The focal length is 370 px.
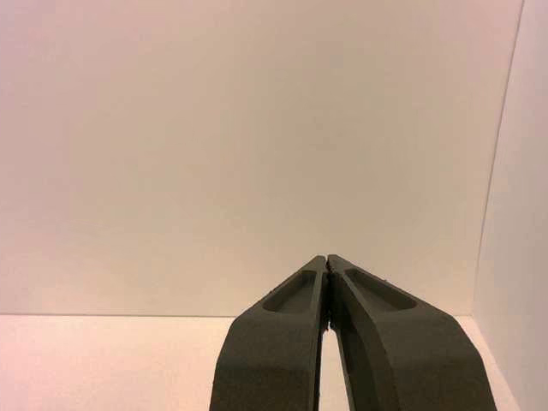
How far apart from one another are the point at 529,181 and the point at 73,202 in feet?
2.074

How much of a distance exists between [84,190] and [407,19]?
1.665 ft

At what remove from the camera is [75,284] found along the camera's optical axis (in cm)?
62.7

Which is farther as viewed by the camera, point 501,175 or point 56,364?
point 56,364

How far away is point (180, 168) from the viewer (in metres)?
0.536

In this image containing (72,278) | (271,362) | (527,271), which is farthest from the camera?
(72,278)

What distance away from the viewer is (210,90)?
19.36 inches

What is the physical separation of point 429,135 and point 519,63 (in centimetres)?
13.7

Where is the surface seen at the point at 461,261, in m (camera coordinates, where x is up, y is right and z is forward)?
(-0.088, 0.294, 0.546)

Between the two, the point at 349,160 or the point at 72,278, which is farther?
the point at 72,278

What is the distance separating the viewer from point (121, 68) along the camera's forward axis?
494 mm

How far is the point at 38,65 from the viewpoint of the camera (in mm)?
504

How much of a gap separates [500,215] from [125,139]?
53.3 centimetres

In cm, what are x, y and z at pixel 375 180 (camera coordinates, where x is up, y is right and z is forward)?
(3.6, 14.7, 51.3)

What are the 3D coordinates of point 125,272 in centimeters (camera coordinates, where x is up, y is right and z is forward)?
(-10.8, -23.7, 61.0)

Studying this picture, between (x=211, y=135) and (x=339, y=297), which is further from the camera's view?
(x=211, y=135)

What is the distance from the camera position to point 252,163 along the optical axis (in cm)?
52.3

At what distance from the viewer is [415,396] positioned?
0.067 meters

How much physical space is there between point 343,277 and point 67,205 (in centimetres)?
56.9

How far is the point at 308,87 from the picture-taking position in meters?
0.477

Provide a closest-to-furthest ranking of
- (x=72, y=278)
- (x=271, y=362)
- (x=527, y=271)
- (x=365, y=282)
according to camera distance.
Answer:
(x=271, y=362) < (x=365, y=282) < (x=527, y=271) < (x=72, y=278)

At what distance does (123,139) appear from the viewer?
52.8 centimetres

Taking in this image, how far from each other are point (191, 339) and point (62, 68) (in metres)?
0.431
